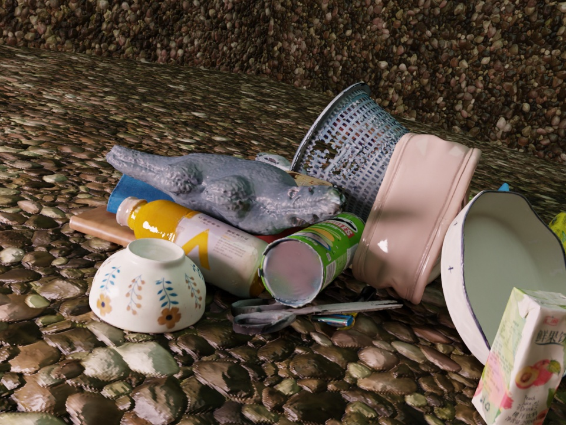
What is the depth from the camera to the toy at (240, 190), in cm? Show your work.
Edges: (112, 147), (323, 220)
Actual span across the view ≈ 26.8 cm
Apparent span = √((323 − 112)² + (220 − 147)²) = 223 px
Focal length ≈ 540 px
Distance = focal length × actual span / apparent span = 540 × 26.8 / 223 = 64.9 cm
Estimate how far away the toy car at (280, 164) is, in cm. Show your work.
Edges: (256, 156), (299, 173)
Actual span across the view ≈ 9.9 cm
Apparent span = √((299 − 256)² + (173 − 156)²) = 46 px
Distance = focal length × actual span / apparent span = 540 × 9.9 / 46 = 116.2 cm
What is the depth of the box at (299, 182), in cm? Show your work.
Edges: (299, 172), (267, 243)
Actual span across the view ≈ 11.4 cm
Apparent span = √((299 − 267)² + (243 − 172)²) = 78 px
Distance = focal length × actual span / apparent span = 540 × 11.4 / 78 = 78.9 cm
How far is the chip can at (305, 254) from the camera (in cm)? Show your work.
Edges: (258, 270), (364, 224)
Actual span across the view ≈ 13.6 cm
Apparent span = √((364 − 258)² + (270 − 224)²) = 116 px
Distance = focal length × actual span / apparent span = 540 × 13.6 / 116 = 63.3 cm
